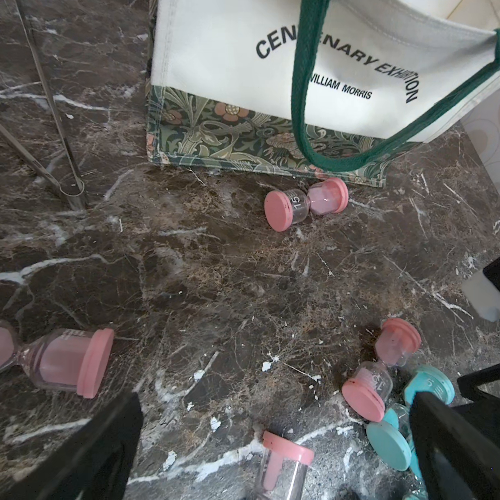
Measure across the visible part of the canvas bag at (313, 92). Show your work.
Real span: about 33.5 cm
Endpoints: (151, 92), (491, 92)
Span in the image = 491 - 151 = 340 px
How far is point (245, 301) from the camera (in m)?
0.284
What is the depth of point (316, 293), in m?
0.323
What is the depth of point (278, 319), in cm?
29.3
